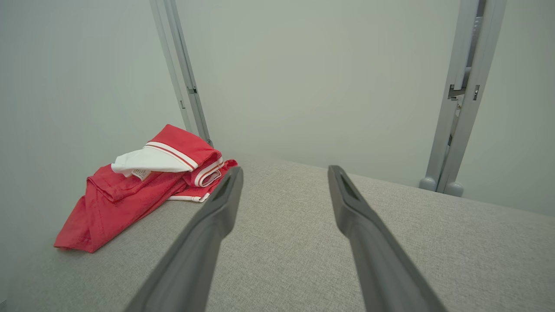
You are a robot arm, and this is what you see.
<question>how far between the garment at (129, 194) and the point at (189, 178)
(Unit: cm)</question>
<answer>10.3 cm.</answer>
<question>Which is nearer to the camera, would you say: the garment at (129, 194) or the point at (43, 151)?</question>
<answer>The garment at (129, 194).</answer>
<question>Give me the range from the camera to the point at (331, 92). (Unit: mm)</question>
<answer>675 mm.</answer>
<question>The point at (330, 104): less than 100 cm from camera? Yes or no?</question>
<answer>Yes.</answer>
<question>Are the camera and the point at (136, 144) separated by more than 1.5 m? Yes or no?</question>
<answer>No.</answer>
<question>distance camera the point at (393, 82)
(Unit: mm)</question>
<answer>569 mm.</answer>
